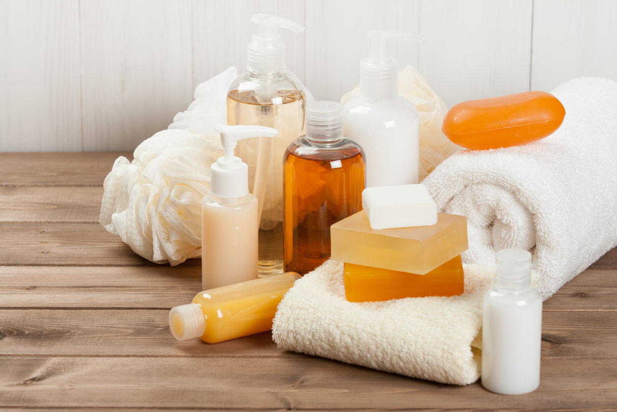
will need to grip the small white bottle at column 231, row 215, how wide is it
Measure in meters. Roughly 0.039 meters
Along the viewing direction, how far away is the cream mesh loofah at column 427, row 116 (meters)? Roughly 0.830 meters
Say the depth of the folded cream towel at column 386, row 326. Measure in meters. Roughly 0.600 meters
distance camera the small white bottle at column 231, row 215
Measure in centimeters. Roughly 67.6 centimeters
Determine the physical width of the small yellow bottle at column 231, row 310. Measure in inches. Roughly 1.3 inches
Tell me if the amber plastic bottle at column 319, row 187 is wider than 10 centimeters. No
